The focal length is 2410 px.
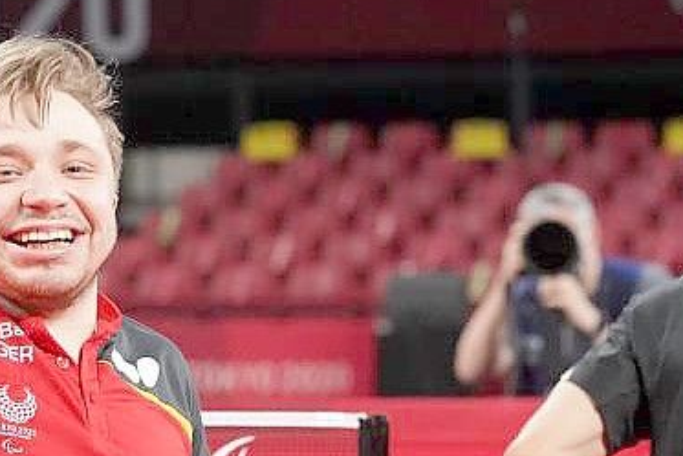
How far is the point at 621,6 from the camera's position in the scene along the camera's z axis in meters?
13.3

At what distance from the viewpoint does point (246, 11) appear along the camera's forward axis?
13.5 metres

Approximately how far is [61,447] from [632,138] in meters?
10.9

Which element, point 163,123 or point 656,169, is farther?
point 163,123

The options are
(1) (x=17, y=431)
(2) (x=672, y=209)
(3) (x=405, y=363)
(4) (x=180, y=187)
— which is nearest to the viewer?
(1) (x=17, y=431)

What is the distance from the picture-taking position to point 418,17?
13492mm

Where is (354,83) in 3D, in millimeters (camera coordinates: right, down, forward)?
(79, -905, 15139)

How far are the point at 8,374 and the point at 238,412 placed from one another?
2066 mm

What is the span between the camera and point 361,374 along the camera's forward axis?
10.3 metres

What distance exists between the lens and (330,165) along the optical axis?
13076mm

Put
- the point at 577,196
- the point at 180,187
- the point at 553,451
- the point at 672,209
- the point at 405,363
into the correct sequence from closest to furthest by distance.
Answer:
the point at 553,451 < the point at 577,196 < the point at 405,363 < the point at 672,209 < the point at 180,187

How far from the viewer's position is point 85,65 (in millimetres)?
2614

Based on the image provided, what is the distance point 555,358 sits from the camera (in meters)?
6.65

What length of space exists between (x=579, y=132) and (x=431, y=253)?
1.79m

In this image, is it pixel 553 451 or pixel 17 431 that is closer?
pixel 17 431

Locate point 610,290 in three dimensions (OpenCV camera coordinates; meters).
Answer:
(0.76, 0.18, 6.82)

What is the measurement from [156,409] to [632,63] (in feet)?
41.2

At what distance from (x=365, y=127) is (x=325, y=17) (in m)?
1.54

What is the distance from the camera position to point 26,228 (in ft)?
8.18

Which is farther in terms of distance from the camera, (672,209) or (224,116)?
(224,116)

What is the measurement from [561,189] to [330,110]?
8558 millimetres

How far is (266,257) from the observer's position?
40.1 ft

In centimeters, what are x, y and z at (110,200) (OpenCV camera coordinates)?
(-25, -3, 257)
